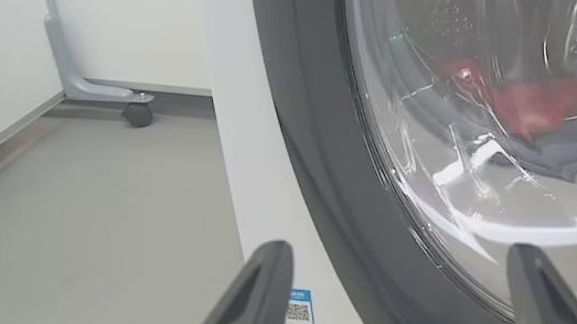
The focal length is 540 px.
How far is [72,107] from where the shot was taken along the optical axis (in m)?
1.31

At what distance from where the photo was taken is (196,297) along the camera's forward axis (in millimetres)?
779

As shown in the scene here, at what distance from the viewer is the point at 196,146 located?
118.1cm

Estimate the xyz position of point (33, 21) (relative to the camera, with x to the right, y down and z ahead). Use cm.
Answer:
(-48.5, -27.2, 119.8)

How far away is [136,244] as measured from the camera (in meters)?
0.91

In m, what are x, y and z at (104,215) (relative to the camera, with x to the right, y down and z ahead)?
(-0.300, 0.093, 0.984)

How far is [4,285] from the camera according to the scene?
0.85 m

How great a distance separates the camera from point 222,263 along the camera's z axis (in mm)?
838

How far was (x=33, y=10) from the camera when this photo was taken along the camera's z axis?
118.9 cm

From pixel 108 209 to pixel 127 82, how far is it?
349 millimetres

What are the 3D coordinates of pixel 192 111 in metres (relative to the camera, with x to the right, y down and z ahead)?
(-0.203, -0.109, 1.286)

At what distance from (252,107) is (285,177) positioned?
2.78 inches

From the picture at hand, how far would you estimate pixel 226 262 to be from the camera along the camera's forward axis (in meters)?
0.84

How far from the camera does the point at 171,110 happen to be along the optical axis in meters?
1.29
